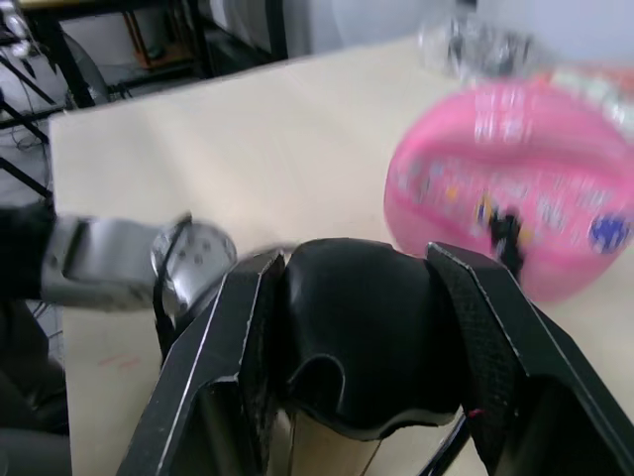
Question: is the spot at pixel (165, 283) more distant from the lens than the spot at pixel (81, 337)
Answer: no

Question: Estimate how far from the lens the spot at pixel (181, 160) is. Measure in inches. Use a full sentence.
Answer: The spot at pixel (181, 160) has a depth from the camera of 19.6 in.

Question: The spot at pixel (222, 294) — depth? Measure in inches. Use a full sentence.
Answer: From the viewpoint of this photo, the spot at pixel (222, 294) is 2.7 in away.

Question: What distance separates the spot at pixel (557, 113) from the camera? Measure in inches. Use a full sentence.
Answer: The photo places the spot at pixel (557, 113) at a depth of 9.4 in.

Question: How far is the spot at pixel (56, 294) from where the picture was taken? Measure in inches. Tell me briefly.
Answer: The spot at pixel (56, 294) sits 9.4 in from the camera.

Question: In this picture, how far from the camera is the spot at pixel (500, 169)? Measure in inches. Use a full sentence.
Answer: The spot at pixel (500, 169) lies at roughly 9.9 in from the camera.

